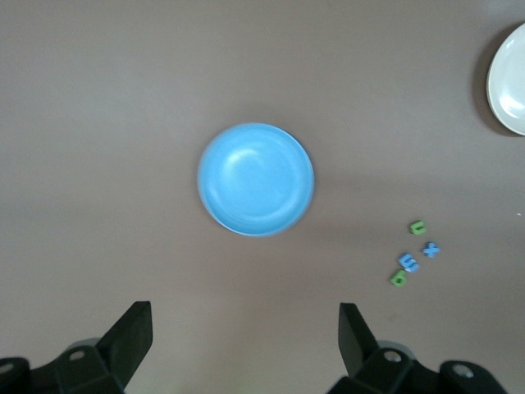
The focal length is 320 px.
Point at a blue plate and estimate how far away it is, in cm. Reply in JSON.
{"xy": [256, 171], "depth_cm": 57.8}
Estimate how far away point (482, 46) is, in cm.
55.9
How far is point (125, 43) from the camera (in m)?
0.537
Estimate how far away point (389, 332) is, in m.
0.653
